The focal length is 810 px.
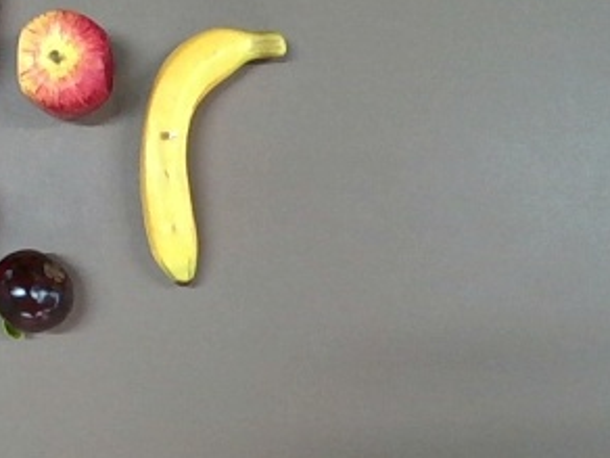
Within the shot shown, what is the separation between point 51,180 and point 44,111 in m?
0.05

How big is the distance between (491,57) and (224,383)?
1.034 ft

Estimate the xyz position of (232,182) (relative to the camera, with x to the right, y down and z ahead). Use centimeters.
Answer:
(-5.5, -3.4, 62.0)

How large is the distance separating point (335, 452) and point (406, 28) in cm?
32.4

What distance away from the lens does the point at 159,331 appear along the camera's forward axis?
24.02 inches

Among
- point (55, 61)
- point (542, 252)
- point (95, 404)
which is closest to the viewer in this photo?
point (55, 61)

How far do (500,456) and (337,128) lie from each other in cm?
28.3

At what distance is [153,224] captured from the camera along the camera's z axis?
58.0 cm

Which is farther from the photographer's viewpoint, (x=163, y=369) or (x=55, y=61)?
(x=163, y=369)

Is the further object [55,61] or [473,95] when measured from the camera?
[473,95]

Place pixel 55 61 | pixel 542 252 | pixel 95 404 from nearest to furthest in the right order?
1. pixel 55 61
2. pixel 95 404
3. pixel 542 252

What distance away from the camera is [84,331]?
0.60 meters

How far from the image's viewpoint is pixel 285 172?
62.4 cm

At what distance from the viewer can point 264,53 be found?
0.60m

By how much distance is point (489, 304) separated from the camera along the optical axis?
0.64 m

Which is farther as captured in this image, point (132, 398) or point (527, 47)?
point (527, 47)

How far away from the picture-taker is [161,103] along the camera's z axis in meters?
0.58

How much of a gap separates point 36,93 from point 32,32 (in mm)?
39

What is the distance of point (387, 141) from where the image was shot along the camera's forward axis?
0.63 metres

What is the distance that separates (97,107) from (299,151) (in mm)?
153

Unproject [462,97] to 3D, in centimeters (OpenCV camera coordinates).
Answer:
(11.5, -9.6, 64.0)

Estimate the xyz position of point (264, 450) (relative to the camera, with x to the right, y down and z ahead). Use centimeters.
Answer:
(-3.1, 17.2, 61.6)

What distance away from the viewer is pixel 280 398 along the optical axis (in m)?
0.62
